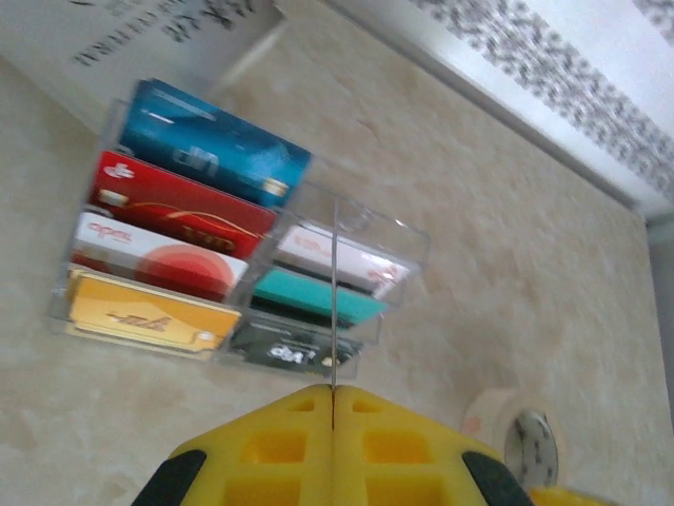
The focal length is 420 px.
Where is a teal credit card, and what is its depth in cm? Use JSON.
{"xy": [284, 287], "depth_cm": 25.3}
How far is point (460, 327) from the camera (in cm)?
41.7
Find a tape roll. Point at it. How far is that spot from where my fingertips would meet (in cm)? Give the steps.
Where the fingertips would meet: pixel (333, 407), depth ≈ 9.4 cm
Tape roll: pixel (532, 447), depth ≈ 41.5 cm
Ahead = object depth − fingertip depth = 41.5 − 9.4 = 32.1 cm
Right of the fingertips ≈ 20.4 cm
Down from the fingertips ≈ 15.9 cm
Straight-line distance = √(ahead² + right² + down²) = √(32.1² + 20.4² + 15.9²) = 41.2 cm
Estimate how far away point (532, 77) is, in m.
0.505
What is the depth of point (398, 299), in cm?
37.7
